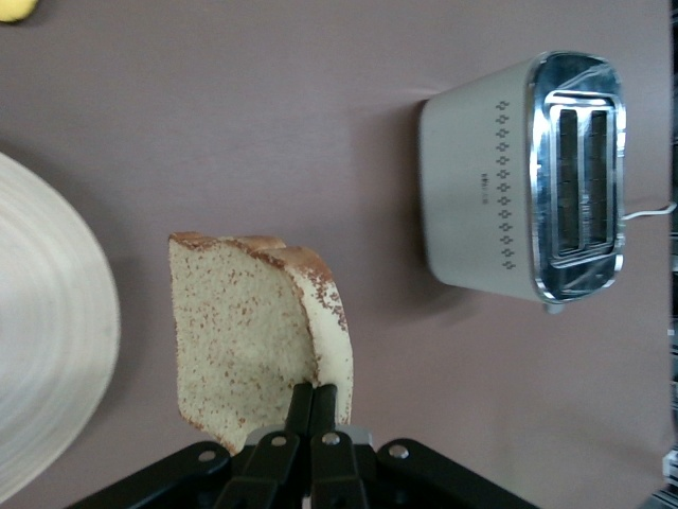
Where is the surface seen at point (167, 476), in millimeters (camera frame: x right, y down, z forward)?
(-43, 54, 100)

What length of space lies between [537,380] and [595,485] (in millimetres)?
316

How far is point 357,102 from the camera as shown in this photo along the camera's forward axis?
48.1cm

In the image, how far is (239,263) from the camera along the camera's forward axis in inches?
6.62

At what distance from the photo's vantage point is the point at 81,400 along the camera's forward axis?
0.337 meters

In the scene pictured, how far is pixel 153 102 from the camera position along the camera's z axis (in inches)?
14.81

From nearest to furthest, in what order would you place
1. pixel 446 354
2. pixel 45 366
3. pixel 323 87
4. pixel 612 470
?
pixel 45 366 < pixel 323 87 < pixel 446 354 < pixel 612 470

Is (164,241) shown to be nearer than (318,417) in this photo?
No

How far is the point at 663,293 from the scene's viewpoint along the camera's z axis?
879 mm

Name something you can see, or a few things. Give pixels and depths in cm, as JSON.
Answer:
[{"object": "toaster", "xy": [524, 180], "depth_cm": 38.7}, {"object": "bread", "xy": [255, 334], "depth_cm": 16.5}]

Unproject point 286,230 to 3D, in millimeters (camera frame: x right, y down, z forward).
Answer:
(-60, -28, 449)

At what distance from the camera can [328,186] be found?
470 millimetres

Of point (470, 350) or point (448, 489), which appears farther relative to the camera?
point (470, 350)

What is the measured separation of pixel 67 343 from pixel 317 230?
0.259m

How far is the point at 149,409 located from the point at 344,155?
33.7 centimetres

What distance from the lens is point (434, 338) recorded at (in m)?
0.565

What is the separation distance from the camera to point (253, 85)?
421 millimetres

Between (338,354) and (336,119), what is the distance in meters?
0.370
